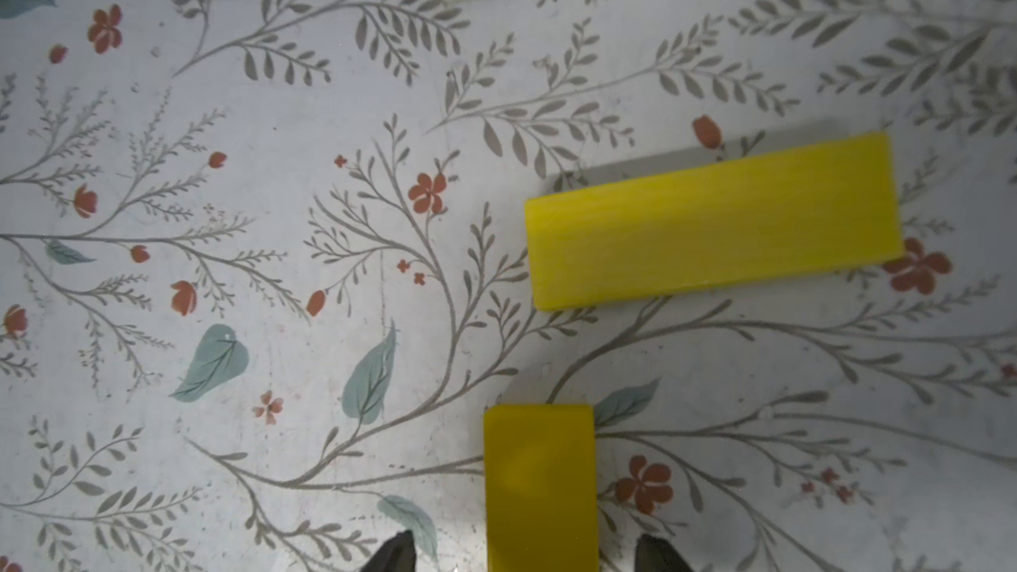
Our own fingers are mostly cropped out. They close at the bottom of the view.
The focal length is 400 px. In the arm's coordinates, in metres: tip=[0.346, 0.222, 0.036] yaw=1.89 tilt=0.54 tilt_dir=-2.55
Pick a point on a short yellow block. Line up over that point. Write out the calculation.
Short yellow block: at (543, 524)
Where the gripper would land: (538, 541)
Offset right in the picture ≈ 0.001 m
Offset up in the picture ≈ 0.004 m
Picture right, in the arm's axes = (cos(yaw), sin(yaw)) = (cos(1.89), sin(1.89)) = (-0.314, 0.949)
Picture up, in the arm's axes = (-sin(yaw), cos(yaw)) = (-0.949, -0.314)
Move = offset right × picture right + offset up × picture up = 0.001 × (-0.314, 0.949) + 0.004 × (-0.949, -0.314) = (-0.004, 0.000) m
Goal = tip + move = (0.346, 0.222) + (-0.004, 0.000) = (0.342, 0.222) m
Length of the move = √((-0.004)² + 0.000²) = 0.004 m
Lined up to begin with (within 0.02 m)? 0.004 < 0.02, so yes
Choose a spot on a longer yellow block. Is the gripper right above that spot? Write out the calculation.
Longer yellow block: at (712, 224)
Where the gripper would land: (538, 541)
Offset right in the picture ≈ 0.044 m
Offset up in the picture ≈ 0.076 m
Picture right, in the arm's axes = (cos(yaw), sin(yaw)) = (cos(1.89), sin(1.89)) = (-0.314, 0.949)
Picture up, in the arm's axes = (-sin(yaw), cos(yaw)) = (-0.949, -0.314)
Move = offset right × picture right + offset up × picture up = 0.044 × (-0.314, 0.949) + 0.076 × (-0.949, -0.314) = (-0.086, 0.018) m
Goal = tip + move = (0.346, 0.222) + (-0.086, 0.018) = (0.260, 0.240) m
Length of the move = √((-0.086)² + 0.018²) = 0.088 m
Lined up (within 0.02 m)? 0.088 ≥ 0.02, so no
